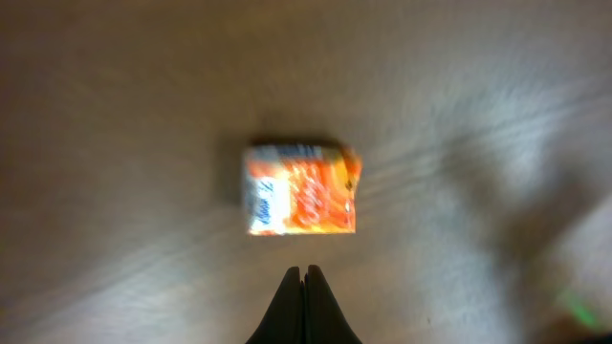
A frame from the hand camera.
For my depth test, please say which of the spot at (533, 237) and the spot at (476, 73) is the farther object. the spot at (533, 237)
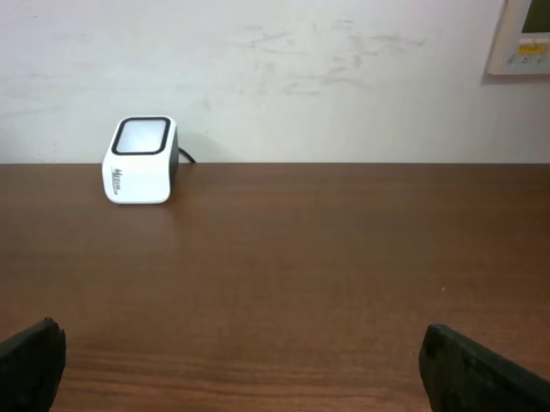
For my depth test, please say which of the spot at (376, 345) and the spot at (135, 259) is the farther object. the spot at (135, 259)
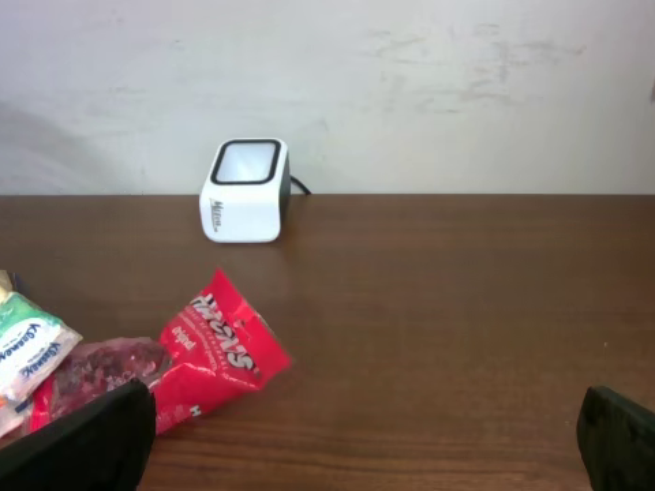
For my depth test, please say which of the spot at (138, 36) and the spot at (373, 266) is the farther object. the spot at (138, 36)
